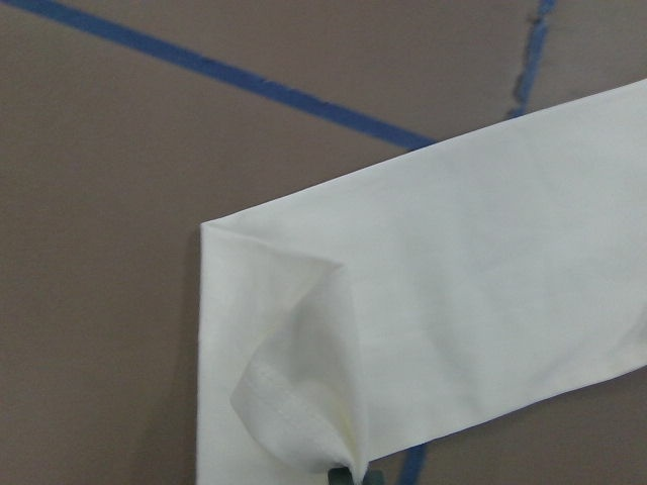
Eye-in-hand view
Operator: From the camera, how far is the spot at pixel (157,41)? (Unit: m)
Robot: 0.251 m
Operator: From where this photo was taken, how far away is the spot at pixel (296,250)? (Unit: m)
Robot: 0.239 m
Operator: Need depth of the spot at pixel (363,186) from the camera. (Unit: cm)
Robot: 25.3 cm
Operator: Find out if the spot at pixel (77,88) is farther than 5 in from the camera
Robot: yes
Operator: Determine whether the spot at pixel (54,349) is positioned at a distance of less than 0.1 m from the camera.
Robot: no
